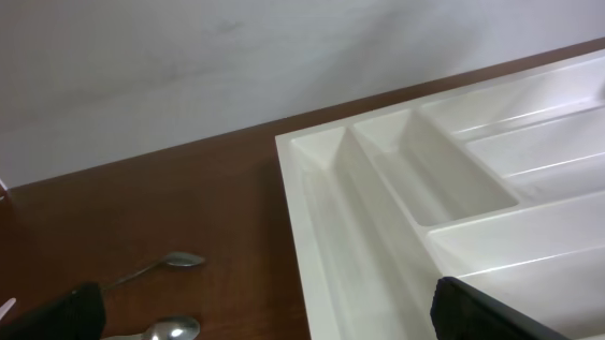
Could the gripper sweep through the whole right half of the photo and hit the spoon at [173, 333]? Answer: no
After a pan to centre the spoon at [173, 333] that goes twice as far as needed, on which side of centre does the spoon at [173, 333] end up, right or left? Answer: right
